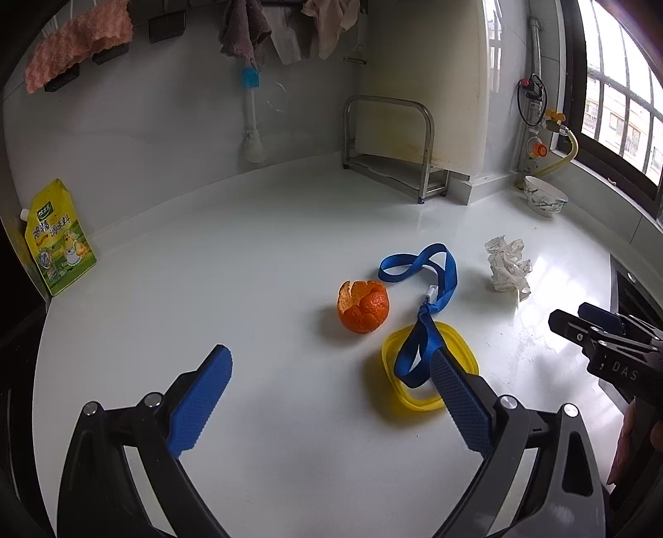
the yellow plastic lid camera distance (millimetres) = 185
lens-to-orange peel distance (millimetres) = 194
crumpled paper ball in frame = true
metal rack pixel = <394, 153>
